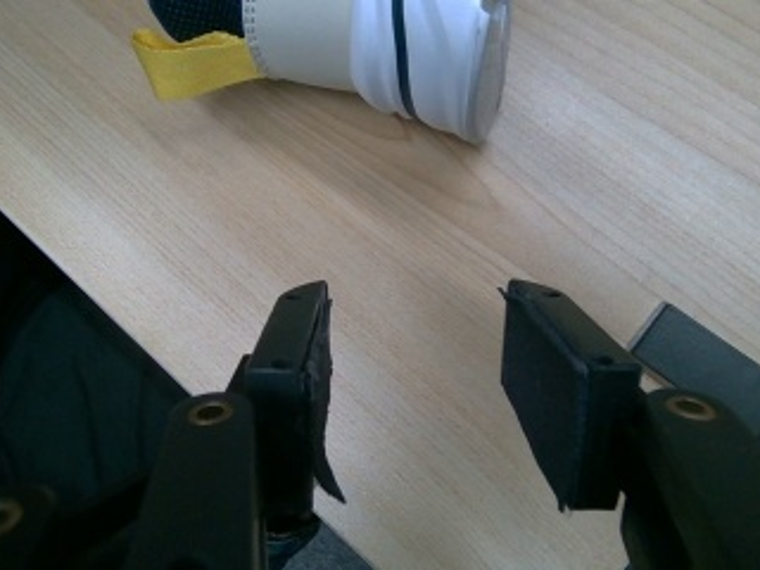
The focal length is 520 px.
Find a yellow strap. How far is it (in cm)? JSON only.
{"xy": [205, 65], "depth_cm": 15.4}
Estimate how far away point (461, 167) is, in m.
0.181
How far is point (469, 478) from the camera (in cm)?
16.9
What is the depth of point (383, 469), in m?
0.172
